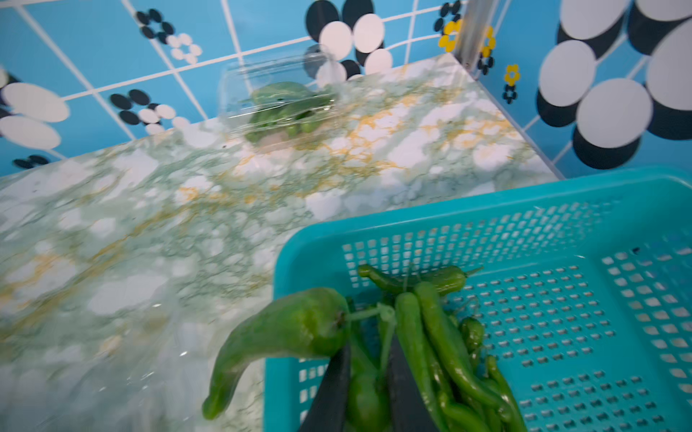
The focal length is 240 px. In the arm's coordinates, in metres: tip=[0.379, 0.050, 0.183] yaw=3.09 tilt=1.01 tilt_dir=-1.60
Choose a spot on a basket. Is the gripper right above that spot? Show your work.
Basket: pixel (449, 220)
Where the gripper would land: (365, 360)
Offset right in the picture ≈ 0.069 m
Offset up in the picture ≈ 0.091 m
Picture right, in the arm's axes = (cos(yaw), sin(yaw)) = (cos(3.09), sin(3.09)) = (-0.999, 0.052)
Picture up, in the arm's axes = (-sin(yaw), cos(yaw)) = (-0.052, -0.999)
Move = offset right * picture right + offset up * picture up = 0.069 * (-0.999, 0.052) + 0.091 * (-0.052, -0.999) = (-0.074, -0.087) m
Target = tip + move = (0.379, 0.050) + (-0.074, -0.087) = (0.305, -0.037) m
Length of the move = sqrt((-0.074)^2 + (-0.087)^2) = 0.114 m
Lined up (within 0.02 m)? 0.114 >= 0.02, so no
